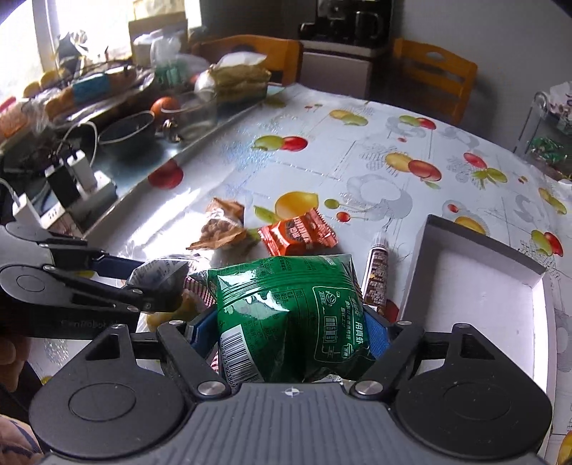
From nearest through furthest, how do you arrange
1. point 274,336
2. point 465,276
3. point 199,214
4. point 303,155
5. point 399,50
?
point 274,336 < point 465,276 < point 199,214 < point 303,155 < point 399,50

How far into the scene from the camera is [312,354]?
0.355 feet

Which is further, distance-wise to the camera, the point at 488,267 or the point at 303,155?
the point at 303,155

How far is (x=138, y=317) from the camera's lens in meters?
0.130

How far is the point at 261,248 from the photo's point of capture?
295 mm

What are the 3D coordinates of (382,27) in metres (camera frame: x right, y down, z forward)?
(0.428, -1.026, 0.894)

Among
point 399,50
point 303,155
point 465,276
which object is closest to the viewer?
point 465,276

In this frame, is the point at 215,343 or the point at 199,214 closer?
the point at 215,343

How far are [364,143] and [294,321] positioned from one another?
418 mm

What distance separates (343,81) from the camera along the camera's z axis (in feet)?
3.318

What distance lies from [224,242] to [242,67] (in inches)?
19.06

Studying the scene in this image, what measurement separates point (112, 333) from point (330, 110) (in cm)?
59.1

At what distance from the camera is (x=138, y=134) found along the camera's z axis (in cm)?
40.1

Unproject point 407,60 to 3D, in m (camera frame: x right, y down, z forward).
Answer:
(0.586, -0.929, 1.016)

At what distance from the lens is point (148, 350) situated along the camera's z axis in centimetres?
7.6

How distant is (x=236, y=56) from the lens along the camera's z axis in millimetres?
485

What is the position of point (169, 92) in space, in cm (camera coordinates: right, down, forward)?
(-31.1, -38.9, 54.8)

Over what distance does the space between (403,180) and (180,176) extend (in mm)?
343

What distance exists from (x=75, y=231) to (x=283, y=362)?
37.1cm

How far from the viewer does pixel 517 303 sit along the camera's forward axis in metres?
0.231

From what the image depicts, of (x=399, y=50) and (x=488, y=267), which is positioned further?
(x=399, y=50)

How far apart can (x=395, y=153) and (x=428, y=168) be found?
64 mm

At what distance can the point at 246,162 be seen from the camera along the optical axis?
40.4 cm
